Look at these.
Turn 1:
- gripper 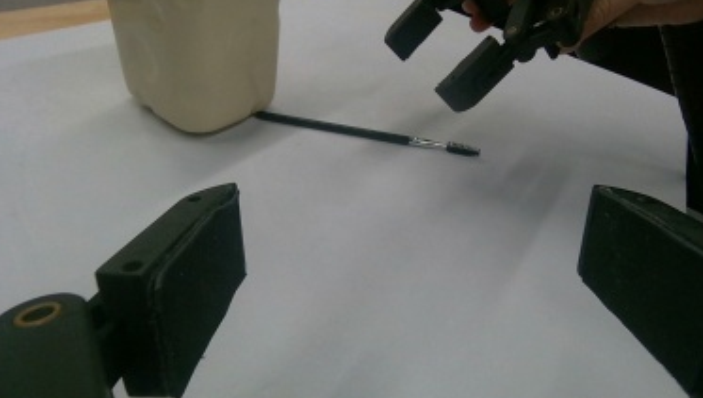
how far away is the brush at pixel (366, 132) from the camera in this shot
Looks like 12.2 in.
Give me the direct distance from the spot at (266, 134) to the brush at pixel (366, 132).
About 2.9 in.
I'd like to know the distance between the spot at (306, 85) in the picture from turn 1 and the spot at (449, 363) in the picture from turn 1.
approx 10.0 in
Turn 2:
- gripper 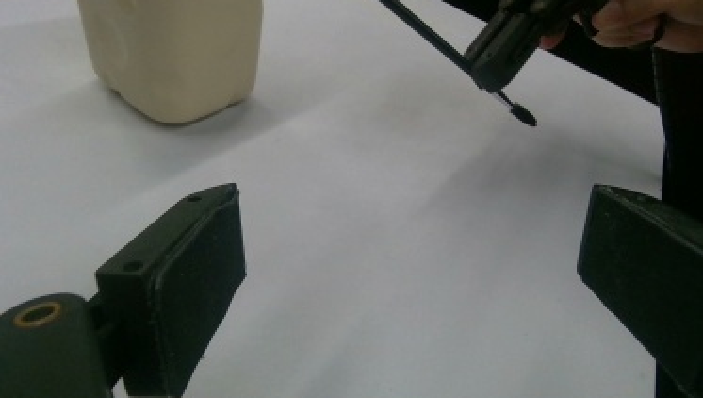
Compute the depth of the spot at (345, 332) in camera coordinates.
7.5 in from the camera.
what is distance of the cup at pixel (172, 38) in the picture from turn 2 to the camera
It's roughly 8.4 in from the lens.
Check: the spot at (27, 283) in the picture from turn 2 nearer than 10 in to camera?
Yes.
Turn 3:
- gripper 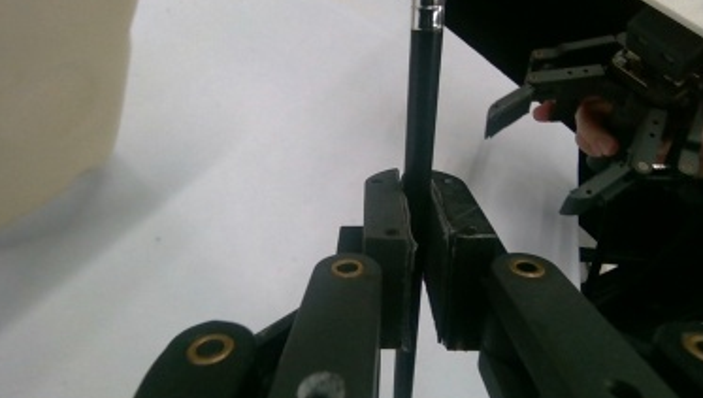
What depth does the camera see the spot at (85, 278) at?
Its depth is about 6.4 in.
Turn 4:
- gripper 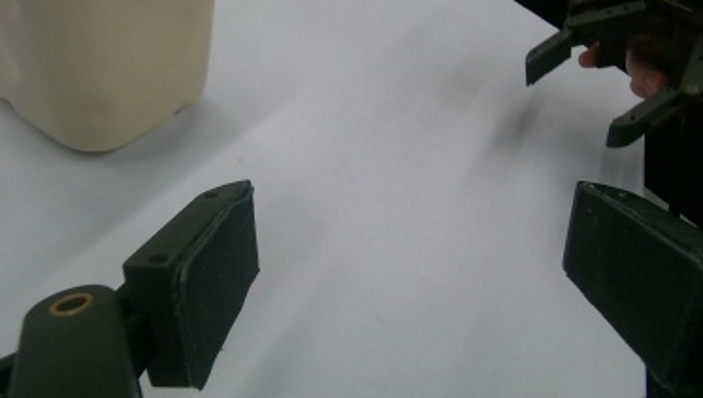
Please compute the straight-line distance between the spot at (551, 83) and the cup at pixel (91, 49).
Best guess: 15.1 in.
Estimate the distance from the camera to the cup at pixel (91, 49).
The depth is 5.8 in.
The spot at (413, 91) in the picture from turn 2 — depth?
It's about 14.5 in away.
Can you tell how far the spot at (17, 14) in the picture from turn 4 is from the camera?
It's 5.4 in away.
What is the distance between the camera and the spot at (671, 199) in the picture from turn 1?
Somewhere near 12.6 in.
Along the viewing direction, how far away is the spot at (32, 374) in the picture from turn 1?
Roughly 2.0 in from the viewpoint.
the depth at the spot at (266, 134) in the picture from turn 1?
Estimated at 11.5 in.
